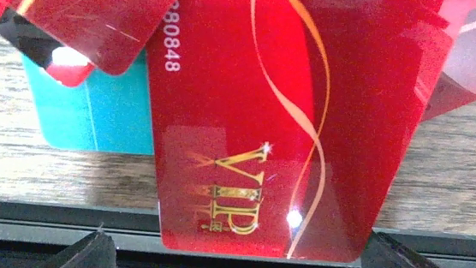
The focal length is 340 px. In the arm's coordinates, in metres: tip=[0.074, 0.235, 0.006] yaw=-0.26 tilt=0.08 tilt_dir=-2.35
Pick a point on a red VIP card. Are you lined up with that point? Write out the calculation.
Red VIP card: at (290, 90)
Where the gripper would land: (238, 253)
Error right in the picture ≈ 0.010 m
Error up in the picture ≈ 0.051 m
Picture right, in the arm's axes = (cos(yaw), sin(yaw)) = (cos(-0.26), sin(-0.26)) = (0.966, -0.257)
Picture up, in the arm's axes = (-sin(yaw), cos(yaw)) = (0.257, 0.966)
Move = error right * picture right + error up * picture up = 0.010 * (0.966, -0.257) + 0.051 * (0.257, 0.966) = (0.023, 0.047) m
New position = tip + move = (0.074, 0.235) + (0.023, 0.047) = (0.097, 0.282) m
Distance to move = sqrt(0.023^2 + 0.047^2) = 0.052 m
Lined up (within 0.02 m)? 0.052 >= 0.02, so no
